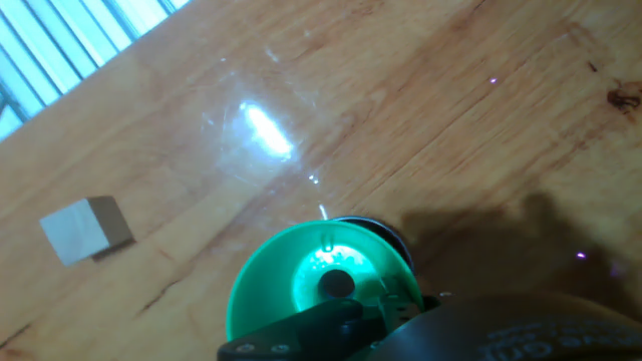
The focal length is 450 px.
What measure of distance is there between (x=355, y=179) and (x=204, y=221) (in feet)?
0.524

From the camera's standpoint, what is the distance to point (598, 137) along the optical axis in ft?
1.519

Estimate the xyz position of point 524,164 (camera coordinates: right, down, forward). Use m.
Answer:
(0.200, -0.018, 0.463)

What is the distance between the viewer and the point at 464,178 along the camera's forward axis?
46.3 centimetres

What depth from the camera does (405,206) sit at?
1.521 feet

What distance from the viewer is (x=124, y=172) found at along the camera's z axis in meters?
0.459

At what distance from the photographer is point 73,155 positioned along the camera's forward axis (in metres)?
0.458

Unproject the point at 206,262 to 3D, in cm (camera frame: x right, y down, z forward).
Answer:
(-12.3, 8.1, 46.2)

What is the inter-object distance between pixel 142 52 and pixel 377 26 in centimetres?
23.7

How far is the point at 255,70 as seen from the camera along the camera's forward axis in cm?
45.8

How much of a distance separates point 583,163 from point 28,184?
1.840ft

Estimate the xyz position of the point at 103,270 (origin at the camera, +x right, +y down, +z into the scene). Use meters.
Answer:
(-0.226, 0.089, 0.460)

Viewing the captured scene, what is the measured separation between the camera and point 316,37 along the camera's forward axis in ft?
1.502

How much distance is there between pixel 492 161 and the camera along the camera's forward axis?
0.463m

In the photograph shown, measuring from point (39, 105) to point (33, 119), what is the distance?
0.015m

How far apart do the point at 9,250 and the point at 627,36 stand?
0.661 m

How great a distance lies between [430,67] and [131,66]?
0.986ft

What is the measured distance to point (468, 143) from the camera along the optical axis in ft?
1.517
